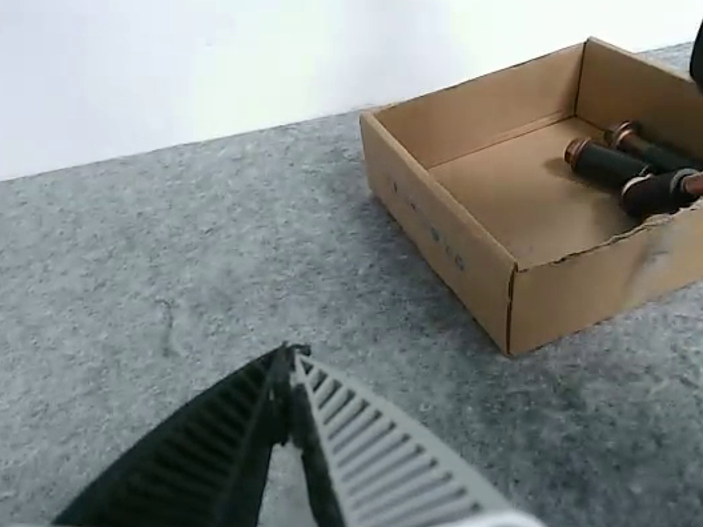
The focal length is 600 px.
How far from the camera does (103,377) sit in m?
0.279

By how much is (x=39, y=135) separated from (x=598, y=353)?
408 millimetres

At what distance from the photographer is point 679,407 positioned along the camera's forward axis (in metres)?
0.224

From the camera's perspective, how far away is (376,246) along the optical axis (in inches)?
12.71

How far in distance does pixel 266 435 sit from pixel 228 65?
1.209 feet

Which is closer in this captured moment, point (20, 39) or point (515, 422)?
point (515, 422)

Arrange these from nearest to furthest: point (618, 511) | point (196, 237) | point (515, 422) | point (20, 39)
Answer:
point (618, 511), point (515, 422), point (196, 237), point (20, 39)

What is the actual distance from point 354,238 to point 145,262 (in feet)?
0.403

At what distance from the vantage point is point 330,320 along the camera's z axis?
0.285 meters

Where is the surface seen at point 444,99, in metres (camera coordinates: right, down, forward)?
(0.052, -0.093, 0.343)

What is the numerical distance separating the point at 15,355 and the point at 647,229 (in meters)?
0.297

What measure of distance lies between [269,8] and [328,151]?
0.103 metres

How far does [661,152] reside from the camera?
1.042ft

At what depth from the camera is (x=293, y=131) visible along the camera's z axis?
1.445 feet

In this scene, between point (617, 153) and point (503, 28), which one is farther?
point (503, 28)

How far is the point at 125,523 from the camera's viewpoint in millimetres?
77

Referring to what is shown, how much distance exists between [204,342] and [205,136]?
0.719ft

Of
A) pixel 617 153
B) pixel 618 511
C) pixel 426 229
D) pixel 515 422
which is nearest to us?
pixel 618 511

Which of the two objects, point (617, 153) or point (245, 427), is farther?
point (617, 153)

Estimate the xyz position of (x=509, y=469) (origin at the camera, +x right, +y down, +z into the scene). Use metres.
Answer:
(0.056, 0.073, 0.215)

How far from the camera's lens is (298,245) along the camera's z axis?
33.5 cm

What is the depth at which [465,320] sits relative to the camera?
0.896ft

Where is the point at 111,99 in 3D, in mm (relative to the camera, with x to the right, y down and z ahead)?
(-175, -119, 431)
